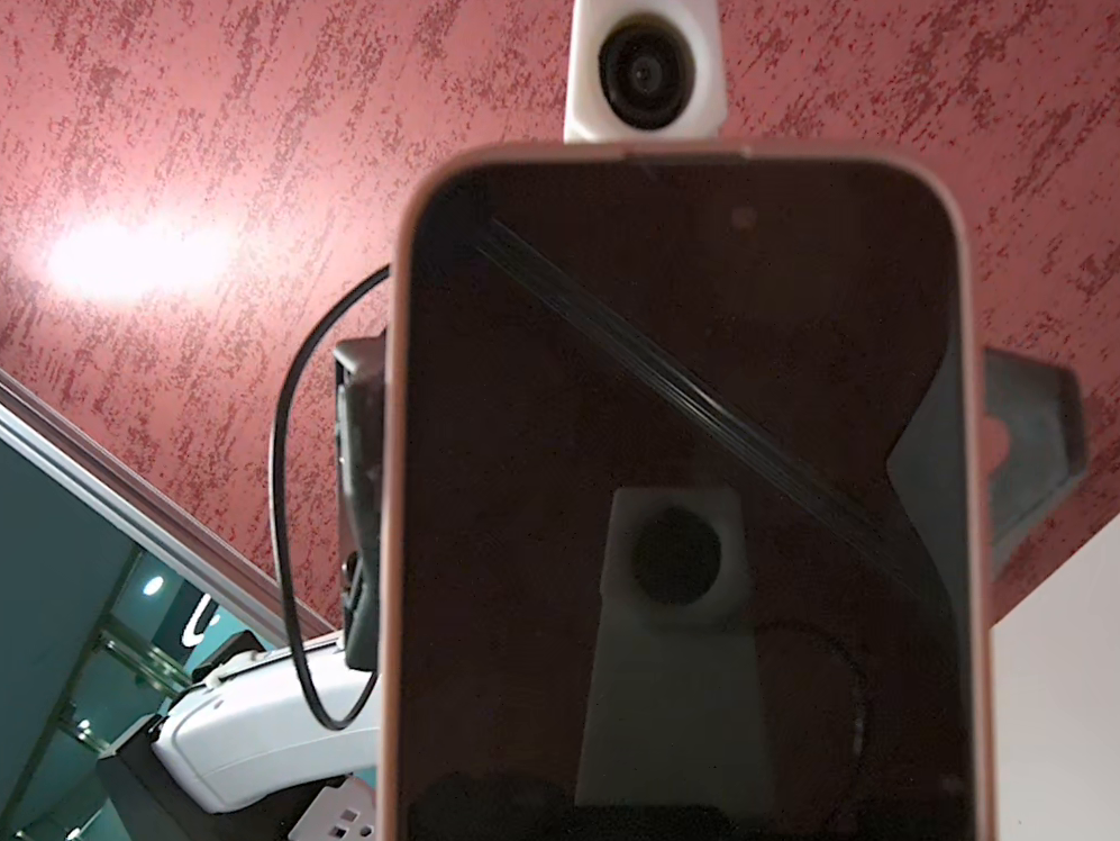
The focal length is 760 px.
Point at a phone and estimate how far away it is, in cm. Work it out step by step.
Position in the image: (690, 756)
Endpoints: (382, 670), (986, 667)
Apparent size = √((986 - 382)² + (670 - 667)²) = 604 px
Physical size ≈ 7.3 cm
Depth = focal length × physical size / apparent size = 760 × 7.3 / 604 = 9.2 cm
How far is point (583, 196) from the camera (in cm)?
9.6
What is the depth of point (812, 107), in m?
0.536
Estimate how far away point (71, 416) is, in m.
0.706
